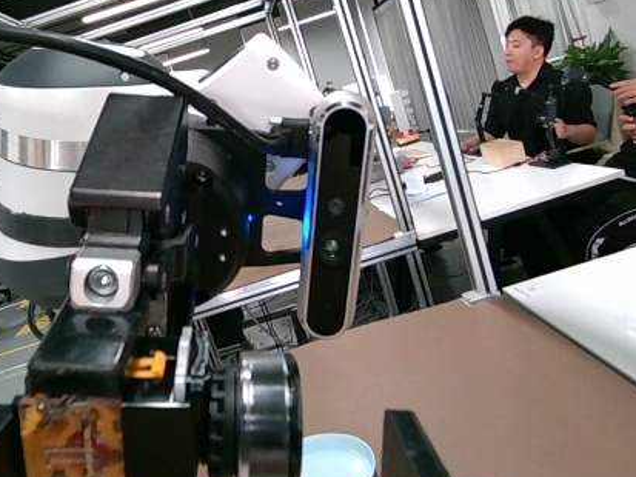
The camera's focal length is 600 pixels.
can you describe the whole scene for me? a robot arm with a camera mounted on it fills the left side of the view, above a brown work surface with a light blue round dish at the bottom edge. metal frame bars run through the middle, and behind them a man in a black shirt sits at a white table with some equipment and a tan block on it. there's a green plant and pale curtains at the back right, and part of another person shows at the right edge.
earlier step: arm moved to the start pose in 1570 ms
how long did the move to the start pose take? it took 1570 ms.
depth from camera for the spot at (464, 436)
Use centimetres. roughly 89 centimetres
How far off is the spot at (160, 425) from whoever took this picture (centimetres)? roughly 19 centimetres
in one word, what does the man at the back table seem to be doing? sitting
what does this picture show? a close-up of robot hardware with a camera over a brown table in a lab-like room, with a man in black sitting at a white table in the background.
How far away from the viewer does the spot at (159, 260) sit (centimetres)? roughly 23 centimetres
